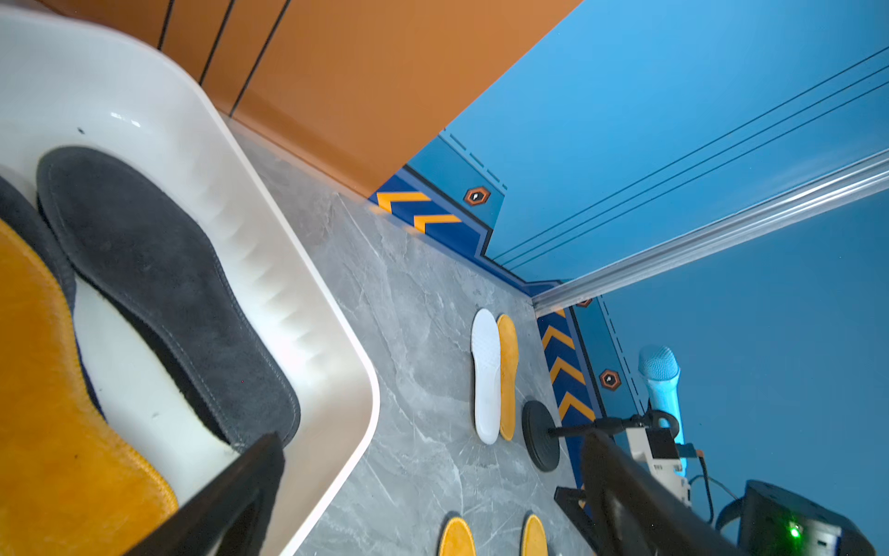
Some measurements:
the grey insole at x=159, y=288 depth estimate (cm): 22.7
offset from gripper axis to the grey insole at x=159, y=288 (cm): 20.2 left, 2.4 down
